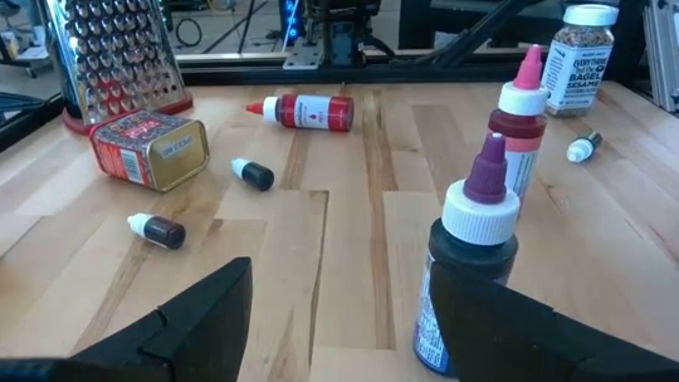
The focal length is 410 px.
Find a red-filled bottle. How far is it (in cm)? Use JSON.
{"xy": [518, 120], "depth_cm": 25.7}
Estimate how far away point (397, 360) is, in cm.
20.7
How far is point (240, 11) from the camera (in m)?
4.966
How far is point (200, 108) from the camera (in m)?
0.517
